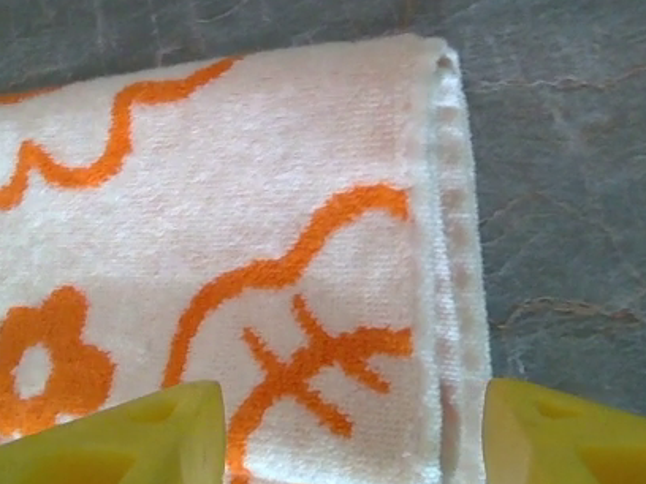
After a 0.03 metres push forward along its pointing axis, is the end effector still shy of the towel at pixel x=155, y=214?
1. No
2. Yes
2
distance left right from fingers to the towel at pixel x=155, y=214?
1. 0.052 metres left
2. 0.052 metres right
1
